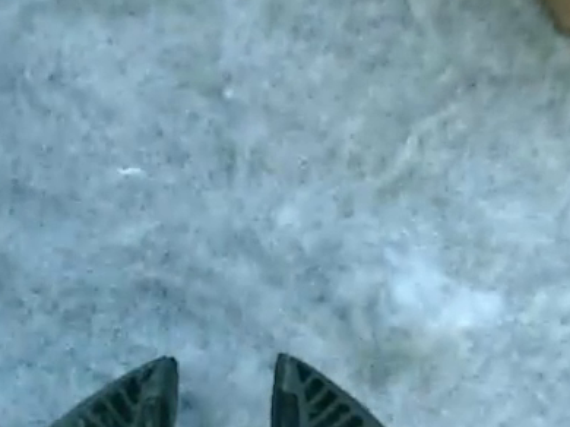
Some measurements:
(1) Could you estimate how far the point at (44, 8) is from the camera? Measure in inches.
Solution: 5.9
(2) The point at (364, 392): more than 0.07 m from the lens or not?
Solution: yes
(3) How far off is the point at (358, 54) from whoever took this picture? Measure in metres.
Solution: 0.152
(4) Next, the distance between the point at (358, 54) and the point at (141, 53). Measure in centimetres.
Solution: 4.9
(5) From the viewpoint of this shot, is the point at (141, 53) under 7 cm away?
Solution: no
